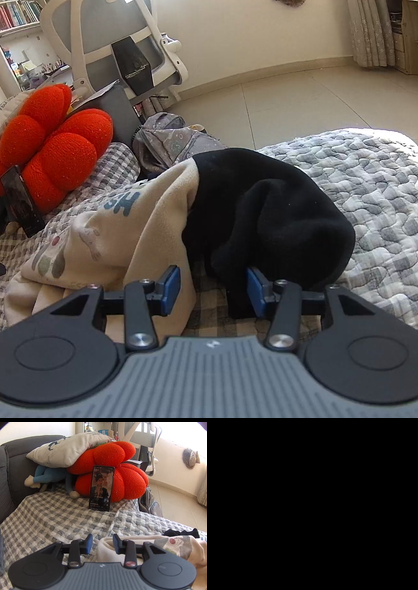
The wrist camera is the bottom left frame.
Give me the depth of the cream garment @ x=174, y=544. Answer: 15.4 cm
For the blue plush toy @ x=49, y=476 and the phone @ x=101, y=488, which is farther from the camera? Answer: The blue plush toy
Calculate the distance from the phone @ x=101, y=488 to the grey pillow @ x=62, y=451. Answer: 22.6 cm
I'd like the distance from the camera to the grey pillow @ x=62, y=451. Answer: 30.2 cm
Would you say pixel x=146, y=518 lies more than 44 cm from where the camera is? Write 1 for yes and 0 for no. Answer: 0
